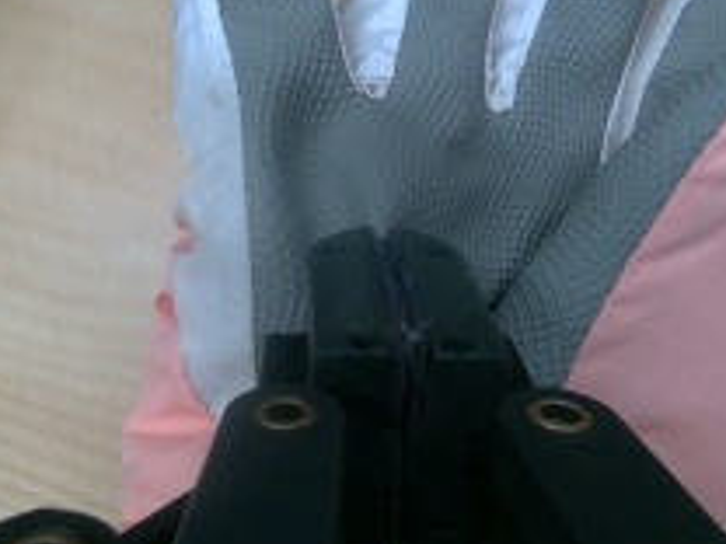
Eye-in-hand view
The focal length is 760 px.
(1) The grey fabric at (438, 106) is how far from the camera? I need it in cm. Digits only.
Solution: 12.4
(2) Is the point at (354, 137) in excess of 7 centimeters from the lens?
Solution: Yes.
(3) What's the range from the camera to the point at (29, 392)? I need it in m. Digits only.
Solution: 0.194
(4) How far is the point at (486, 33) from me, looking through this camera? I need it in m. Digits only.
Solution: 0.133
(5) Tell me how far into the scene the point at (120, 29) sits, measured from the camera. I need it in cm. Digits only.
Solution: 24.8
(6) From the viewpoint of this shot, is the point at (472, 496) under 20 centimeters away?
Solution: Yes.
